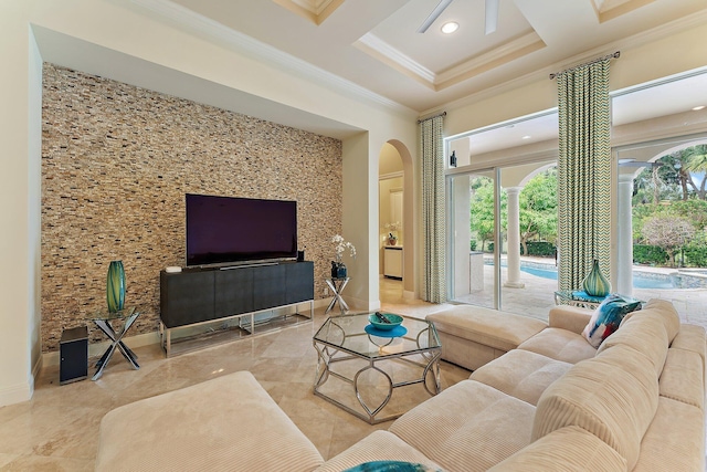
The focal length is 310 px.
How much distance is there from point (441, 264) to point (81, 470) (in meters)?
4.46

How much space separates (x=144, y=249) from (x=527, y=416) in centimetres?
357

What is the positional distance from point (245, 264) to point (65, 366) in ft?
5.81

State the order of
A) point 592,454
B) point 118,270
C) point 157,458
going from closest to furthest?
point 592,454
point 157,458
point 118,270

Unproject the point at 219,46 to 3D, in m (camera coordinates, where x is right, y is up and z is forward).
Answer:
(-1.33, 1.87, 3.09)

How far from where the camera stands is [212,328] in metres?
3.79

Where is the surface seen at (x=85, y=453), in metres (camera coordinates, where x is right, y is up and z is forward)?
(-1.49, -1.21, 1.74)

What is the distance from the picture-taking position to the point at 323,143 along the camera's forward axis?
192 inches

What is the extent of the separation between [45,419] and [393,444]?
237 centimetres

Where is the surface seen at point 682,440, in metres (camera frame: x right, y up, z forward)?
(0.84, -0.52, 0.80)

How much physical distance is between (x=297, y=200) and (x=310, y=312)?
161 cm

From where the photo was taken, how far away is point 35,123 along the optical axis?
2.48m

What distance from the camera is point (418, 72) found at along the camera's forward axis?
4.15 metres

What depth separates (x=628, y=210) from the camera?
3398 millimetres

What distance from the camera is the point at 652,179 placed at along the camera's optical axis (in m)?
3.25

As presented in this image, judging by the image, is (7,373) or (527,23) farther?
(527,23)

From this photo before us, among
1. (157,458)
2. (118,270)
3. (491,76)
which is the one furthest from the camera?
(491,76)

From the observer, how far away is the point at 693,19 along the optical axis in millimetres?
2848

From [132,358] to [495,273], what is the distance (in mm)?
4411

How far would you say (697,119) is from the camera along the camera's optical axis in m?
2.96

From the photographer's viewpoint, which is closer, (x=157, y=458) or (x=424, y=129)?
(x=157, y=458)

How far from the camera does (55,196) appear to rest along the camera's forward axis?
278cm

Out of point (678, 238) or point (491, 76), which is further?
point (491, 76)
